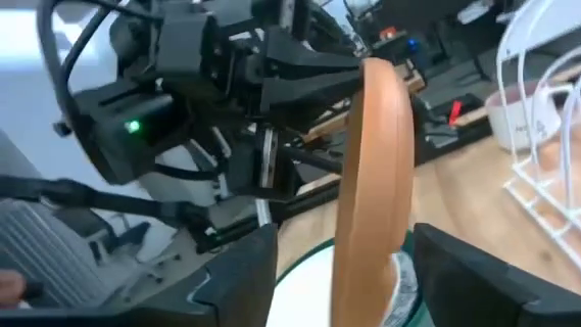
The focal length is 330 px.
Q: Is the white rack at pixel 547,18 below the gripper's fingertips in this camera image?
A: No
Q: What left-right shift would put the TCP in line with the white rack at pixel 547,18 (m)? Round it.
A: Right 0.25 m
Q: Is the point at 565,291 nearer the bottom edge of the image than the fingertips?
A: Yes
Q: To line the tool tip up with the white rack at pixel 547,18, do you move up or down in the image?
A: Up
